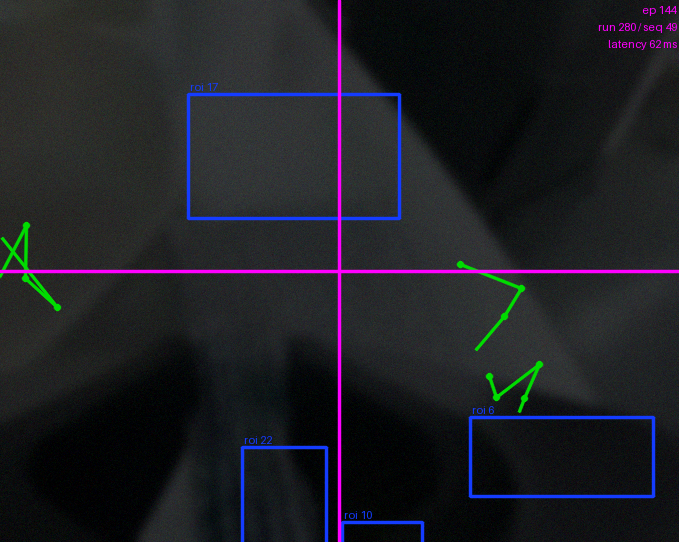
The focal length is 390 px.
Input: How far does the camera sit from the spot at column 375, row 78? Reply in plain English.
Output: The distance from the camera to the spot at column 375, row 78 is 44 cm.
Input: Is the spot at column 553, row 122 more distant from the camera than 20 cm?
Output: yes
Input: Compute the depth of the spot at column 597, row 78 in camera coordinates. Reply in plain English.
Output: The camera sees the spot at column 597, row 78 at a depth of 38 cm.
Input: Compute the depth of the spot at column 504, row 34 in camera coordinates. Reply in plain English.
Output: The photo places the spot at column 504, row 34 at a depth of 32 cm.
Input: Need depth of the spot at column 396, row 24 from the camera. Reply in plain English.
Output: Seen from the camera, the spot at column 396, row 24 lies at a depth of 38 cm.
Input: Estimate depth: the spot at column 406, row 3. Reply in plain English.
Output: The estimated depth of the spot at column 406, row 3 from the camera is 36 cm.
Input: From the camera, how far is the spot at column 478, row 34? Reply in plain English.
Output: From the lens, the spot at column 478, row 34 is about 33 cm away.
